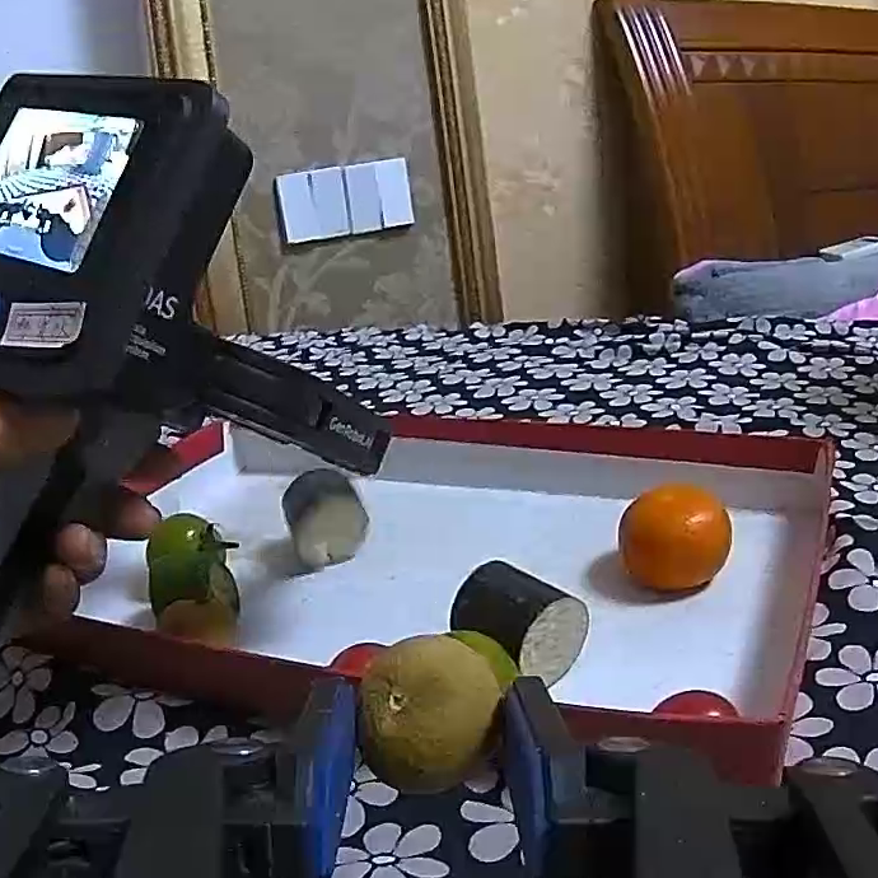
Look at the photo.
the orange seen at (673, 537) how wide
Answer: 4.3 centimeters
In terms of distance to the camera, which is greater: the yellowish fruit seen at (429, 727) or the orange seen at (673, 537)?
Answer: the orange
